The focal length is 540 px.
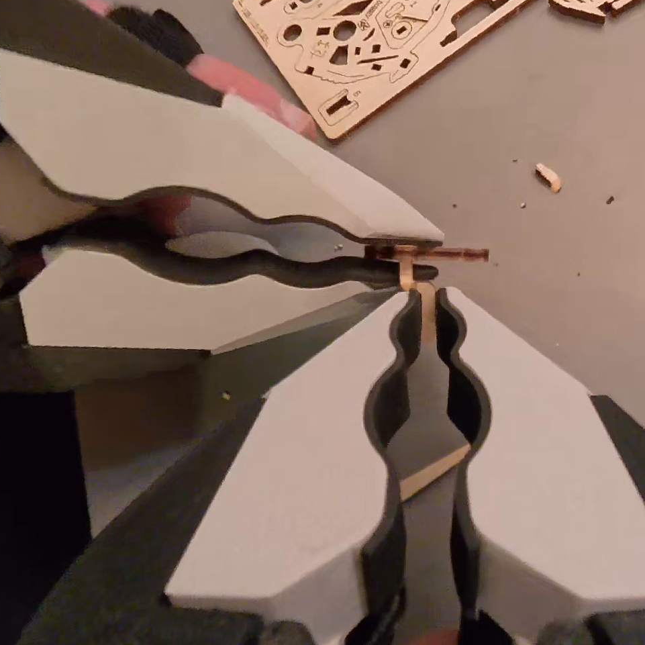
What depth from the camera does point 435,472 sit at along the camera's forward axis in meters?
0.157

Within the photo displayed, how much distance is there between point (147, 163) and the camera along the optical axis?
130mm

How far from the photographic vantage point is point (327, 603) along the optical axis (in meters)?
0.067

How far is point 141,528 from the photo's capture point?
7.6 cm

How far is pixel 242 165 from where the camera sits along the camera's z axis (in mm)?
130

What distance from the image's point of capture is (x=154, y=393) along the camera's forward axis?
0.211 metres

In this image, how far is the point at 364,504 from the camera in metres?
0.074

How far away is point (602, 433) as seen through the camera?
7.9cm

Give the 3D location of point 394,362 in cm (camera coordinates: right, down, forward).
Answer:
(1.5, 0.8, 10.2)

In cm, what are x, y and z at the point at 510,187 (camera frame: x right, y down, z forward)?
(6.5, -4.6, 17.7)

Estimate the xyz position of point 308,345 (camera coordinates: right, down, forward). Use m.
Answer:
(-0.002, 0.008, 0.191)

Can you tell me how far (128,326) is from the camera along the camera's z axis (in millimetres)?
145
